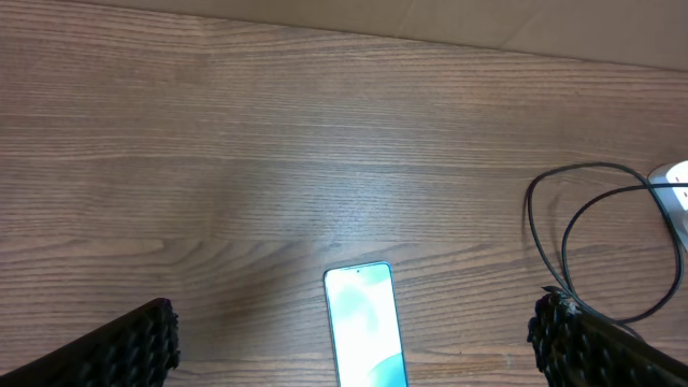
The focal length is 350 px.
Is the phone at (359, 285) on the left or right of the gripper as seen in the photo?
right
The phone — how far ahead of the fingertips along the approach axis? Round it. Say it as you would aloud.
nine inches
